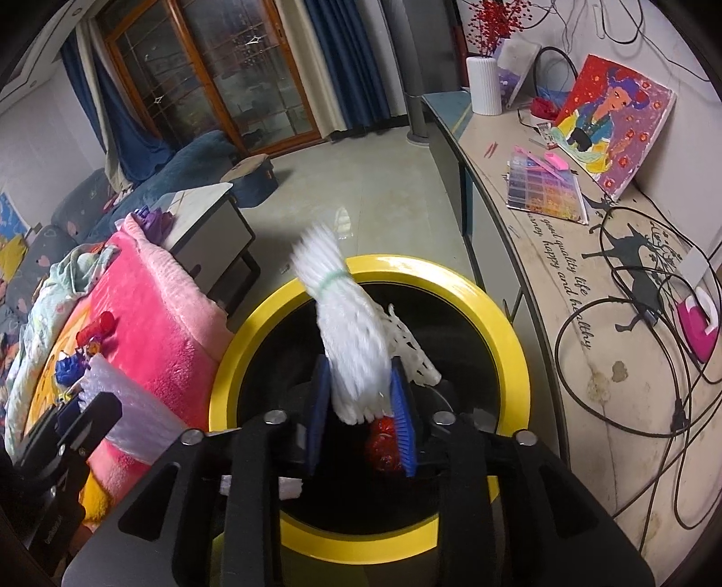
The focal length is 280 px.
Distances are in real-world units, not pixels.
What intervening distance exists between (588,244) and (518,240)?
120 millimetres

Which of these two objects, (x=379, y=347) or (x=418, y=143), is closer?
(x=379, y=347)

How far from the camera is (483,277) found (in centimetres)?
62.2

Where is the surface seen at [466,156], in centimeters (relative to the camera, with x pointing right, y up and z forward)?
(23.5, 30.3, 51.5)

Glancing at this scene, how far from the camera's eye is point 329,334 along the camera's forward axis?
0.411 ft

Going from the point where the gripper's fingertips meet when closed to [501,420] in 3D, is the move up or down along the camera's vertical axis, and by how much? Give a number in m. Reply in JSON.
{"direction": "down", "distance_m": 0.049}

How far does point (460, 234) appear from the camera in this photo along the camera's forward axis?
3.246 ft

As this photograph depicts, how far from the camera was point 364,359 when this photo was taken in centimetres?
11.8

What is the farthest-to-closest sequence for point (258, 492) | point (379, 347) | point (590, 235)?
point (590, 235), point (379, 347), point (258, 492)

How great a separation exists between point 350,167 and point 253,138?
1.310 m

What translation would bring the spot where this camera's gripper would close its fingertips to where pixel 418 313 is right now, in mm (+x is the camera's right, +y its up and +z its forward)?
(60, 20, 150)

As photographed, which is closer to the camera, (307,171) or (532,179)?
(532,179)

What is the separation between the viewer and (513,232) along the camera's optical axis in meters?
0.354

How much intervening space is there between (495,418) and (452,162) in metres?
0.681

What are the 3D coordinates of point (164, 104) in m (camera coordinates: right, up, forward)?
(-1.860, 1.837, 1.652)

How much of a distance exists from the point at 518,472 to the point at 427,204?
3.977ft

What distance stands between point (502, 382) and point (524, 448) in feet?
0.428

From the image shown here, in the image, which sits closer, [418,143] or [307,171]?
[418,143]

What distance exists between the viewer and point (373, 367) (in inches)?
4.61

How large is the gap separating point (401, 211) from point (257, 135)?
1851mm

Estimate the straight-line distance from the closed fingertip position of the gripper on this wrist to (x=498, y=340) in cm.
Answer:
12.0

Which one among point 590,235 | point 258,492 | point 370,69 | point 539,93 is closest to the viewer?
point 258,492

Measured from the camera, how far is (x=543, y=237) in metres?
0.332

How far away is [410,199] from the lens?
1200 millimetres

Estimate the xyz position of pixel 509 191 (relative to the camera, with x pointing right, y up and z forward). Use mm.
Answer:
(242, 168, 374)

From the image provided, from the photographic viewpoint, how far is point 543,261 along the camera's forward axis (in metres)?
0.309

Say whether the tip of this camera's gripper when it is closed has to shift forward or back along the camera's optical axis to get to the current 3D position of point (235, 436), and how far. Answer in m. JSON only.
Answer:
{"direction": "back", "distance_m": 0.057}
